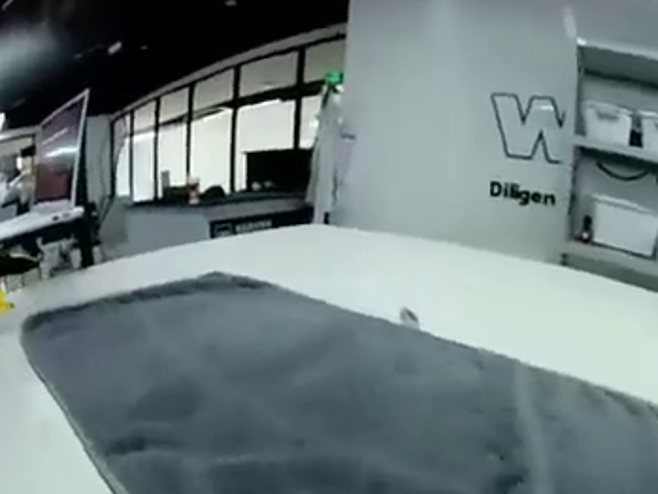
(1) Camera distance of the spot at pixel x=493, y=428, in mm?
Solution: Maybe 230 mm.
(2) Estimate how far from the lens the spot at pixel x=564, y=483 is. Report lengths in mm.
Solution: Estimated at 169 mm.
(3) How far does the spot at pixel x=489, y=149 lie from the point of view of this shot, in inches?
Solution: Around 100.6 in.
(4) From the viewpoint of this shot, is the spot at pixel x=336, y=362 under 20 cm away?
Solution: No
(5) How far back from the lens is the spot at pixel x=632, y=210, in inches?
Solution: It's about 67.0 in away.
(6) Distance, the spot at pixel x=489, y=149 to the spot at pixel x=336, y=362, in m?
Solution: roughly 2.597 m
